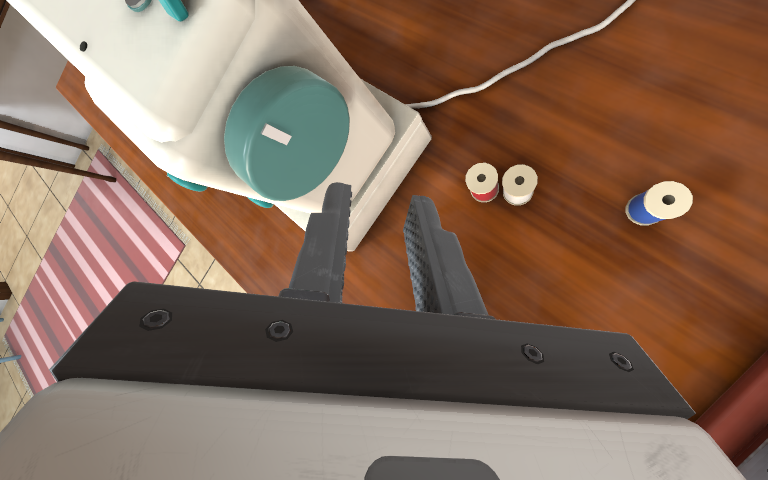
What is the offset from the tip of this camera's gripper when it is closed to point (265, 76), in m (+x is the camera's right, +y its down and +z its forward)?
(-0.062, -0.074, 0.023)

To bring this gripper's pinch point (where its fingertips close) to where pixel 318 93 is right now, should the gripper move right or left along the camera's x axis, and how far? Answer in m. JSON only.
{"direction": "left", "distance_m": 0.036}

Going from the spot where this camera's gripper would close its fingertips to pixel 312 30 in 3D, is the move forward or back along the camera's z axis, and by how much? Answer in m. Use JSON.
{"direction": "forward", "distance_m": 0.040}

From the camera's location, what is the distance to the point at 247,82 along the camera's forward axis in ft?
0.583

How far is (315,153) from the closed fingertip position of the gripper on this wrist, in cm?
8.9

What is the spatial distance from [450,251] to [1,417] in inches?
136.40

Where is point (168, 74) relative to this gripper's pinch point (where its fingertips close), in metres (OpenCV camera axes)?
(-0.107, -0.069, 0.010)

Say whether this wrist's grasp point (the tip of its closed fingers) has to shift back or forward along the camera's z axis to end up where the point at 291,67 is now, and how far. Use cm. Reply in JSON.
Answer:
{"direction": "forward", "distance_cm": 3.3}

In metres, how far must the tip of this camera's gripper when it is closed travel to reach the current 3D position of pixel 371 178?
0.203

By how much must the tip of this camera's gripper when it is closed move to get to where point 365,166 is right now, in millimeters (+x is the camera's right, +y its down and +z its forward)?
(-16, -60, 174)

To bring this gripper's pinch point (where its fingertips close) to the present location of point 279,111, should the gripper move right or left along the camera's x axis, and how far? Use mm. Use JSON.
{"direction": "left", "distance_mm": 54}

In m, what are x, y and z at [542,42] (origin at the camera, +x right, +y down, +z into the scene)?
(0.180, -0.224, 0.361)

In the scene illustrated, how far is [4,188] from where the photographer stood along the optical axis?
2.333 meters

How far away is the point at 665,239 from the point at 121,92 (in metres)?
0.444

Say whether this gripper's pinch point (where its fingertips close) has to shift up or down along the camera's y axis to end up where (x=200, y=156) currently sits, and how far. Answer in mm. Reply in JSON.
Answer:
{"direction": "up", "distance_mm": 33}

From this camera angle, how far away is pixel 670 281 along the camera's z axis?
30.4 cm

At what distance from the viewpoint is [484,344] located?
65 mm

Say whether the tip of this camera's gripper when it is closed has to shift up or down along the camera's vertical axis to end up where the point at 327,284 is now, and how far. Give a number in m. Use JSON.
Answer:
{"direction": "down", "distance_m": 0.028}

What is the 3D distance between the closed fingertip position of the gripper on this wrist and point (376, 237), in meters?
0.265

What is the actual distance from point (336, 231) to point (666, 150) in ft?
1.203
